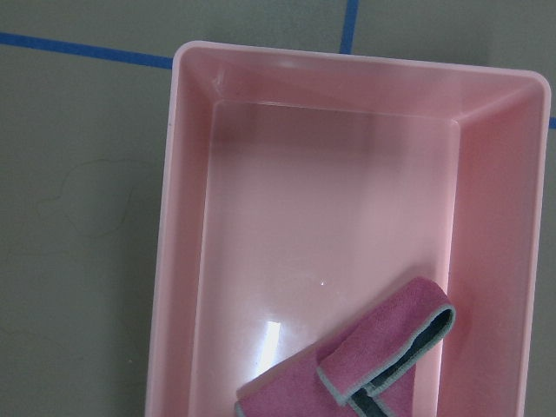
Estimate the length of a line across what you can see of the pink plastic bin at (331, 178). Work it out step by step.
True span ≈ 24.6 cm
Opposite edges: (160, 228), (536, 258)
Apparent span = √((536 − 160)² + (258 − 228)²) = 377 px
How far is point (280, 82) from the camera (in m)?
0.31
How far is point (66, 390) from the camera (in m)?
0.36
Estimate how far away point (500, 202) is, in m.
0.30
